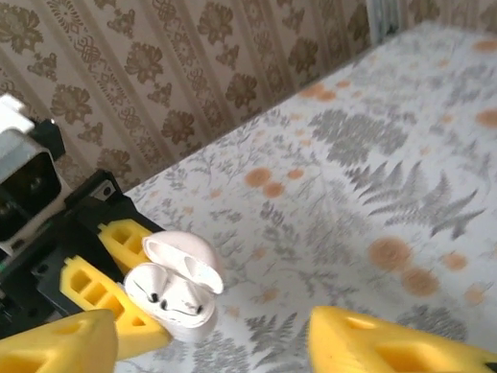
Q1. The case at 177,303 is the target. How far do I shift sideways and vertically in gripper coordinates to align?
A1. left: 0.014 meters, down: 0.049 meters

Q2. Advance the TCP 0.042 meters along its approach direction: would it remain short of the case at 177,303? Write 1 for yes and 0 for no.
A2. 1

